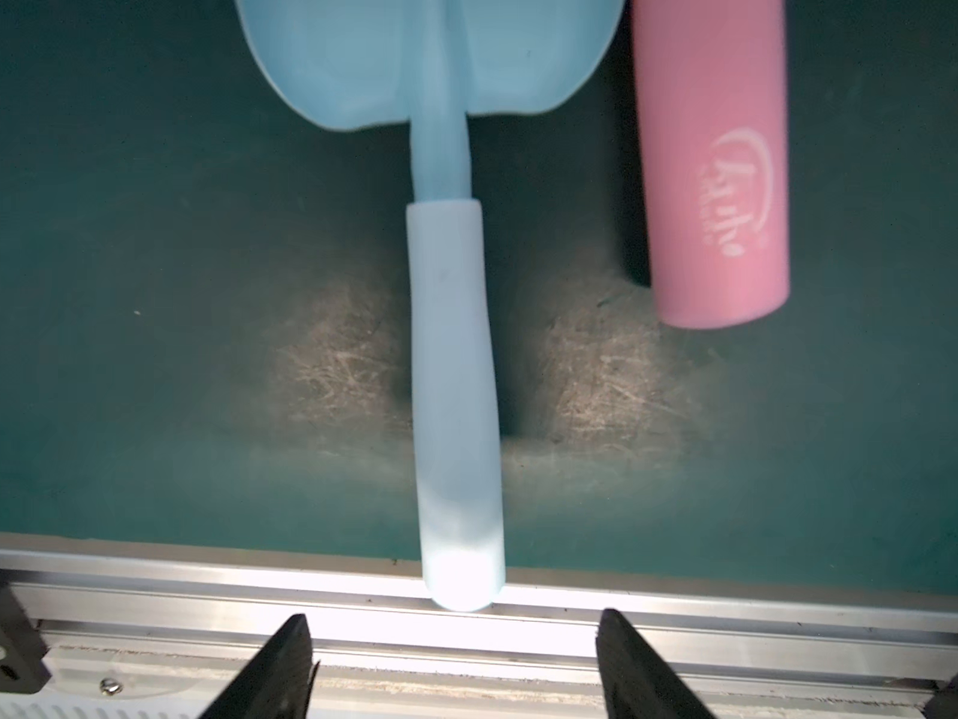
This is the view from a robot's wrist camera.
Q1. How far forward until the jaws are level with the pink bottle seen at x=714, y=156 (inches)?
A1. ~1.2 in

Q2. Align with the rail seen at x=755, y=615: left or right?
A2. right

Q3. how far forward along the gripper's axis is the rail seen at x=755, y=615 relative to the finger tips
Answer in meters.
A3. ~0.044 m

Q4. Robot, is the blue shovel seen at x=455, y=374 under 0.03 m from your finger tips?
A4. no

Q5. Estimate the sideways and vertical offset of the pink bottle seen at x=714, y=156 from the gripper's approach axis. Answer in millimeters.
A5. 52 mm right, then 89 mm up

